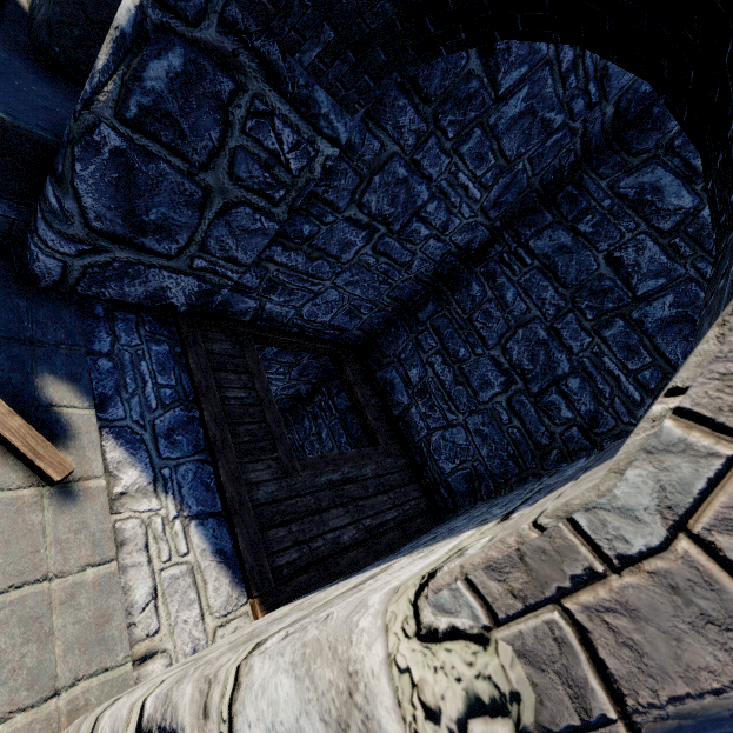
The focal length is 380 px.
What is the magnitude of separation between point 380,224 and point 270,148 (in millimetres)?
1572

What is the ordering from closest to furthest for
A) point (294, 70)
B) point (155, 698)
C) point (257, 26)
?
1. point (155, 698)
2. point (257, 26)
3. point (294, 70)

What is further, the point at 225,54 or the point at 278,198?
the point at 278,198

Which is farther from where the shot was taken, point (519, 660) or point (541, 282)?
point (541, 282)

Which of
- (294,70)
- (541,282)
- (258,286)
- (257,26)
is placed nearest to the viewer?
(257,26)

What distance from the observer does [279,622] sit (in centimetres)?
147

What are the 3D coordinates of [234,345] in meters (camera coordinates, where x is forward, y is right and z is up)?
(4.18, -1.46, 0.23)

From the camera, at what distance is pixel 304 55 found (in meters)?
2.34

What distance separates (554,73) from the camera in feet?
11.1

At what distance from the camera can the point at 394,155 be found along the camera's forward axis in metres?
3.41

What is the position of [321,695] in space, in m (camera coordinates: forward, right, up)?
(0.84, -0.10, -0.74)

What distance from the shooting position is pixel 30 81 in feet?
8.67

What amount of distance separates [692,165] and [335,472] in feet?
16.3

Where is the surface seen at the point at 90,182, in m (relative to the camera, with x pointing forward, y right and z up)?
(2.46, -1.79, 1.18)

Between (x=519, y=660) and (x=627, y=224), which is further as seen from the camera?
(x=627, y=224)

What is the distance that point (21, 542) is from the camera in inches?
79.5

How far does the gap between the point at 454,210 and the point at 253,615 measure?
438 cm

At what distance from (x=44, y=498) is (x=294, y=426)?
4.94m

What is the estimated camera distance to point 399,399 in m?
5.78

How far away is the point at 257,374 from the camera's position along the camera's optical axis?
4.14m

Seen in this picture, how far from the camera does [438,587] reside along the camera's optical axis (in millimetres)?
764

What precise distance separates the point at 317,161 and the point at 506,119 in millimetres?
1957

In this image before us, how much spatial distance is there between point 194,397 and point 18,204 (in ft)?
6.07
